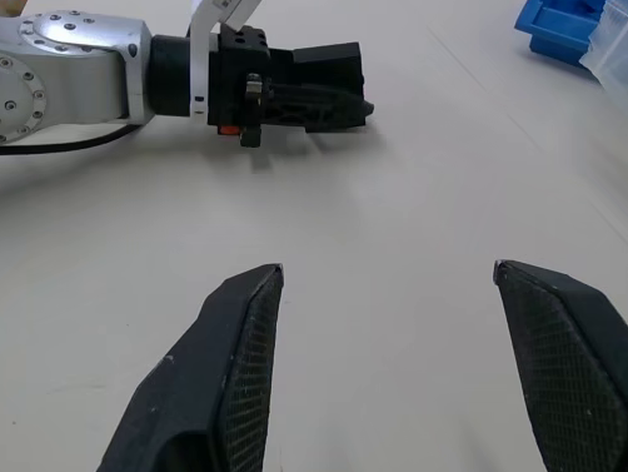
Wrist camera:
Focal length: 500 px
Of the spot at pixel (232, 411) and the spot at pixel (232, 20), the one farther from the camera is the spot at pixel (232, 20).
Looking through the camera, the spot at pixel (392, 204) is about 31.1 cm away.
A straight line from the spot at pixel (232, 411) to the spot at pixel (198, 197) would be 25.6 cm long.
